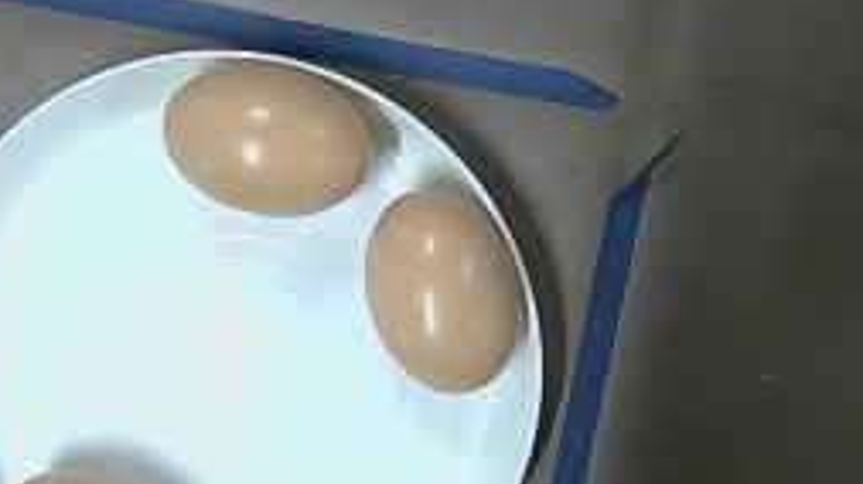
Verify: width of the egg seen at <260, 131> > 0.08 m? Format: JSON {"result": false}
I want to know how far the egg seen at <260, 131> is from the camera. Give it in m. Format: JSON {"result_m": 0.426}
